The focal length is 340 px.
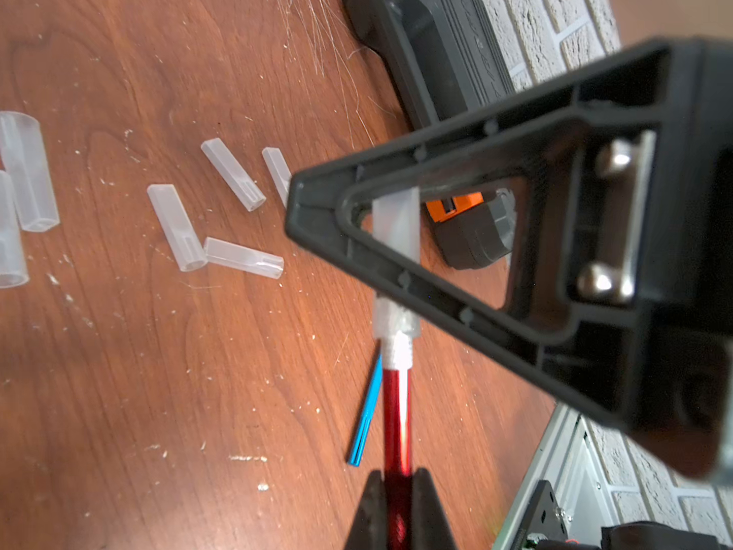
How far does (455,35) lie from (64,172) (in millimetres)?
352

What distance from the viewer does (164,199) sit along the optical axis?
0.595 ft

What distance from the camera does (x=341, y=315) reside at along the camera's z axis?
0.796ft

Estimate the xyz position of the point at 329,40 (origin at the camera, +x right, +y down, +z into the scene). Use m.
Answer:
(-0.032, -0.204, 0.332)

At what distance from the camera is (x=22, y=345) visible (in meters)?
0.14

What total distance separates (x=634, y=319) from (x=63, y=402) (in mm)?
183

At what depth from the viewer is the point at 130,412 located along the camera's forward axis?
0.489 ft

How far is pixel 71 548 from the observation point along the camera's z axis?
0.13 metres

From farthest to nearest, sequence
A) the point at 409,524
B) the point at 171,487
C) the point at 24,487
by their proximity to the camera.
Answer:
the point at 171,487 → the point at 24,487 → the point at 409,524

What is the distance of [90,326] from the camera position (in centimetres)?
15.0

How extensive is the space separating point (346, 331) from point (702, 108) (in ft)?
0.68

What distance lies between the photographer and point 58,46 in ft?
0.57

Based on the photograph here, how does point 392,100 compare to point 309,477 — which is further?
point 392,100

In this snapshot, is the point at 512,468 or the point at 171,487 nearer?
the point at 171,487

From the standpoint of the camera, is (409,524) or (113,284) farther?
(113,284)

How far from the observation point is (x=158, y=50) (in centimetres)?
20.8

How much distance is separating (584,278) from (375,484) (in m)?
0.06

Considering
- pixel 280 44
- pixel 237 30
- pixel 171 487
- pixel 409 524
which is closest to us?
pixel 409 524

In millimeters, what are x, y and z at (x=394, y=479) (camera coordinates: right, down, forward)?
(7, 45, 78)

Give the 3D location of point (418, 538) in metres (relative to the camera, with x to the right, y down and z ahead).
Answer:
(0.011, 0.049, 0.065)

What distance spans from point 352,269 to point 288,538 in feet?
0.53

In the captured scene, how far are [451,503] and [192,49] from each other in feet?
1.14

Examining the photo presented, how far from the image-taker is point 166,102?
0.662 feet
